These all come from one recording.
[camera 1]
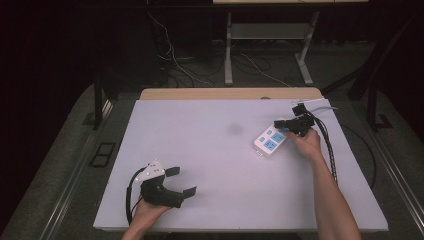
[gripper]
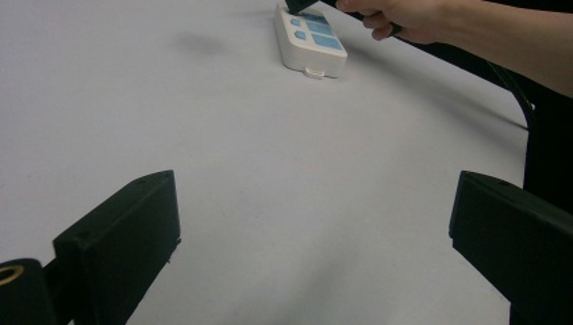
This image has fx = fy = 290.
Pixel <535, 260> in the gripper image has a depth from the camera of 6.4 centimeters.
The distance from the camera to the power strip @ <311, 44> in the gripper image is 32.9 centimeters.
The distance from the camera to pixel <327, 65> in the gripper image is 33.3 centimeters.
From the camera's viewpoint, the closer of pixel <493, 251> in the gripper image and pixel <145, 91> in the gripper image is pixel <493, 251> in the gripper image.
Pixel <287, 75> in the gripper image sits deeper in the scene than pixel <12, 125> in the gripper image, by 14.4 centimeters.
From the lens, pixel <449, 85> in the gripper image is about 43.4 centimeters away.
